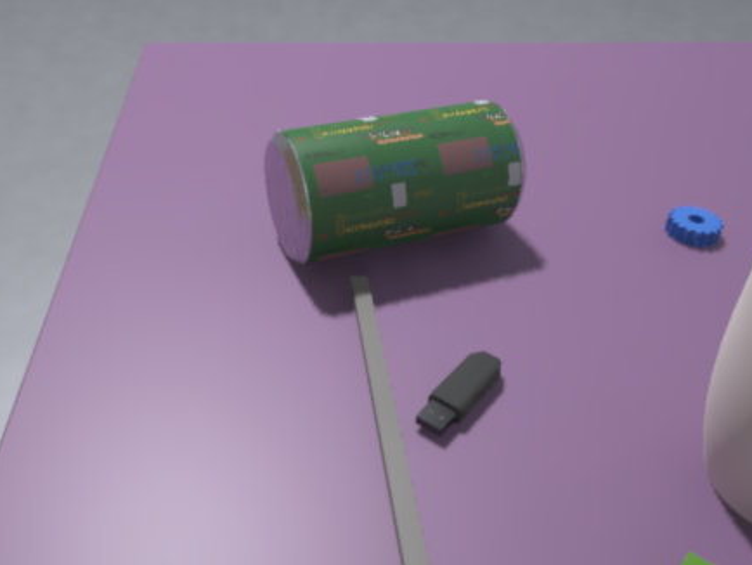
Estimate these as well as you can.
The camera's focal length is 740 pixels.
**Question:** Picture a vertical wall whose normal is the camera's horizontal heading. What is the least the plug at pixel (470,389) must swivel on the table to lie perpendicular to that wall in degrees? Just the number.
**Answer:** 34

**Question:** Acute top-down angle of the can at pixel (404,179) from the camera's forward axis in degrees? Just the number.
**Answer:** 65

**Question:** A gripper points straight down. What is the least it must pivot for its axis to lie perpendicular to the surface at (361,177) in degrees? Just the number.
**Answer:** 51

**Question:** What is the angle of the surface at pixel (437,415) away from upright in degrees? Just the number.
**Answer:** 88

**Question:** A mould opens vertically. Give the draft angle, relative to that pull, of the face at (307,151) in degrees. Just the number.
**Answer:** 70

